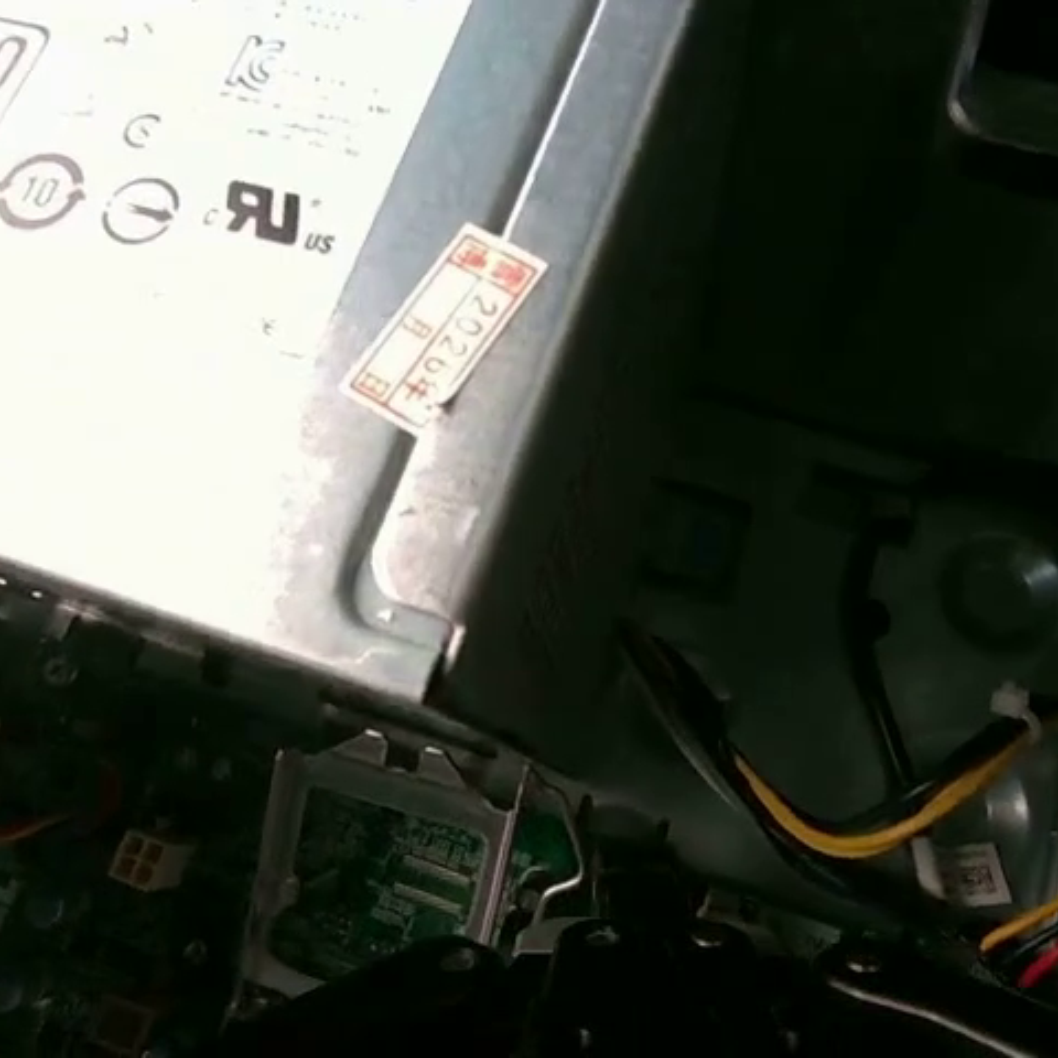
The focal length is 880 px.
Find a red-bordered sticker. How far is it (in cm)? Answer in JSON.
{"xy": [444, 329], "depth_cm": 5.8}
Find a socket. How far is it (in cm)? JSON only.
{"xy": [393, 871], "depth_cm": 18.3}
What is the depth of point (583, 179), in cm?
6.1
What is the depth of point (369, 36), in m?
0.066
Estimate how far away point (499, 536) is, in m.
0.055
